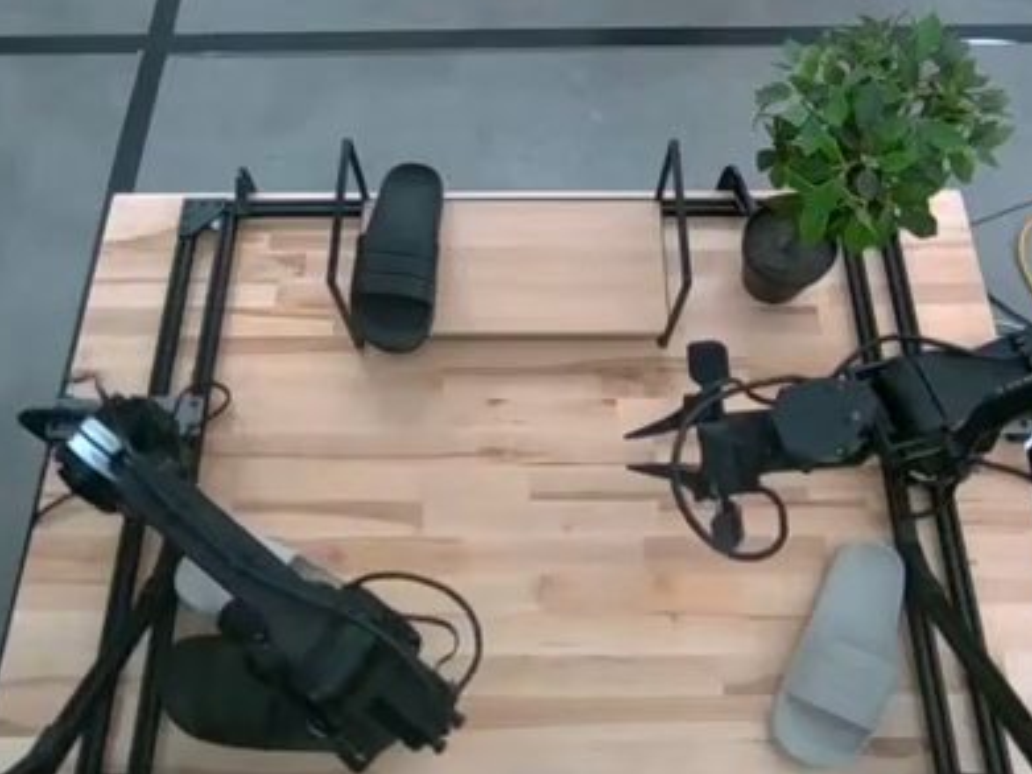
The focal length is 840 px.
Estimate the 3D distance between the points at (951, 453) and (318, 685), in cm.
67.8
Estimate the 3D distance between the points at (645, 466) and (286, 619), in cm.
34.5
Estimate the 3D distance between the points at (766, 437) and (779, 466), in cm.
2.6
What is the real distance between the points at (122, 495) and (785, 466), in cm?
52.6
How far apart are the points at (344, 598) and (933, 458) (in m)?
0.65
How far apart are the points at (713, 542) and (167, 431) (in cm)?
46.4
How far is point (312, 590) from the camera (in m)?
0.60
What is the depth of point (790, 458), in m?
0.71
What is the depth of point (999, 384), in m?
0.68
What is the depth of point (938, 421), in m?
0.67
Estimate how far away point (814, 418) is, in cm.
63.7
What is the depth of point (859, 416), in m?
0.63
